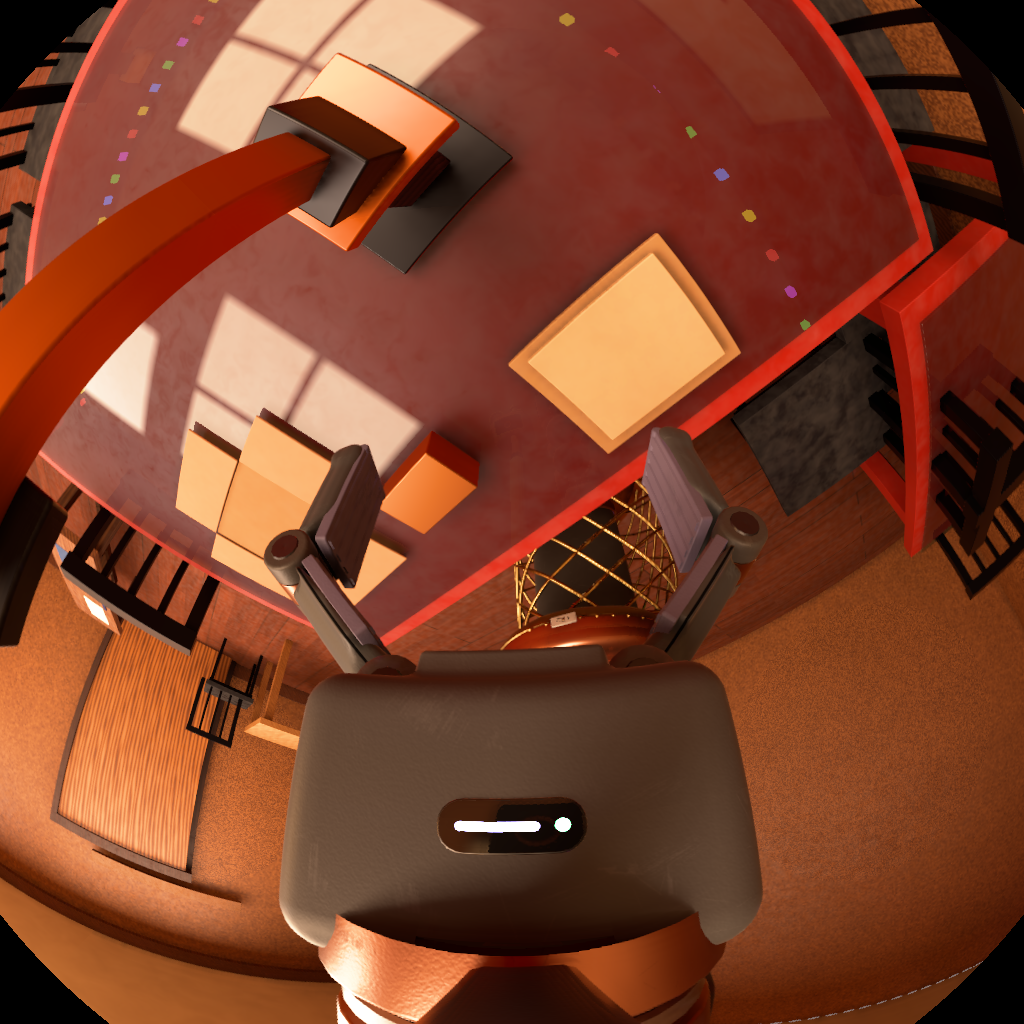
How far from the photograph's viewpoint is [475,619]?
2213mm

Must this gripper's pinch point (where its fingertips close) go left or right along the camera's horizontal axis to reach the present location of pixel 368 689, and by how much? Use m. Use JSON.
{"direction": "left", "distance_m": 0.022}

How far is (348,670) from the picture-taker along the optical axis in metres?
0.078

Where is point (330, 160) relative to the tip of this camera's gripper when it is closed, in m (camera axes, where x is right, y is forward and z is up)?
(-0.084, -0.019, 0.146)

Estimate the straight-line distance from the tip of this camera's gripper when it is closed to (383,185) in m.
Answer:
0.175

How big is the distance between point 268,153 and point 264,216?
0.031 meters

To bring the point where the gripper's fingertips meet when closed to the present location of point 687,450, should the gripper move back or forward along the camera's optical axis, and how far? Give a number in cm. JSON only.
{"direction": "back", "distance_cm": 2.1}

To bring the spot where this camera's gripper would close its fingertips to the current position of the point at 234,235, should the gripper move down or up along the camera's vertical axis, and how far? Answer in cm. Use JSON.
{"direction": "up", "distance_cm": 9.2}

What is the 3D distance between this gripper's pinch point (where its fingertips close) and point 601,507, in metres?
1.168

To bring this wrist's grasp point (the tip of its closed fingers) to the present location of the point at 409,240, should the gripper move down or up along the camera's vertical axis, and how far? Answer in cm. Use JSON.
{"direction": "up", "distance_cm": 24.5}

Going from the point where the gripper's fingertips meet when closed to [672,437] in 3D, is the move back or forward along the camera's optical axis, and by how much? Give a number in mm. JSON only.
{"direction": "back", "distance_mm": 18}

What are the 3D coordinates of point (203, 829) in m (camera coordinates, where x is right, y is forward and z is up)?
(-2.686, 1.830, -2.765)

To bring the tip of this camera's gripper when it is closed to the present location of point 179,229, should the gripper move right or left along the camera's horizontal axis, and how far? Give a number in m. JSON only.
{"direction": "left", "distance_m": 0.105}

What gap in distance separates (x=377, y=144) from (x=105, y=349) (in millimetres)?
155

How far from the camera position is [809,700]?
1.917 meters

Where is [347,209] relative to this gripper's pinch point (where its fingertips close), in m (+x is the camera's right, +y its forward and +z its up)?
(-0.085, 0.013, 0.138)

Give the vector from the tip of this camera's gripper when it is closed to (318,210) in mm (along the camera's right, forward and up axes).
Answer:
(-98, 6, 135)

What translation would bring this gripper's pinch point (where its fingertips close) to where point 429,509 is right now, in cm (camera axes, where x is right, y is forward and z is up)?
(-10.8, 37.4, -1.5)

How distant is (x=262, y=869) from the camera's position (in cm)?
194.8

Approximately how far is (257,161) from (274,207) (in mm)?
25
